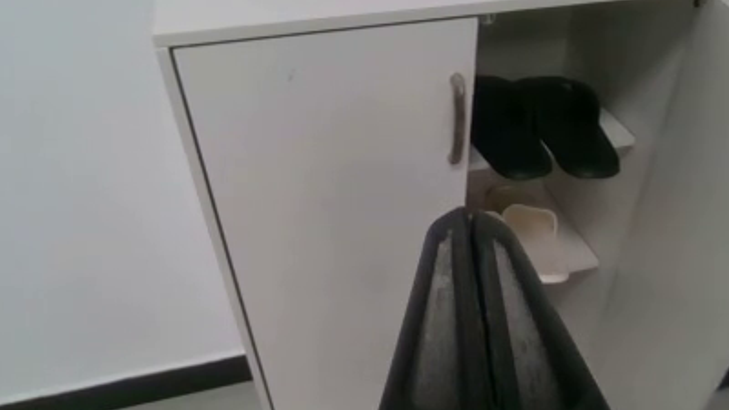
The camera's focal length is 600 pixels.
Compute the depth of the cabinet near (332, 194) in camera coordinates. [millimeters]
582
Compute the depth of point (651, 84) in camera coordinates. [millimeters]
693
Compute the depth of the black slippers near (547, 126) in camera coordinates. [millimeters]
741
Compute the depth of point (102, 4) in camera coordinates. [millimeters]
729
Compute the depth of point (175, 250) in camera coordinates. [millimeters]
945
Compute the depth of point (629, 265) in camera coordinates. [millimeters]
804
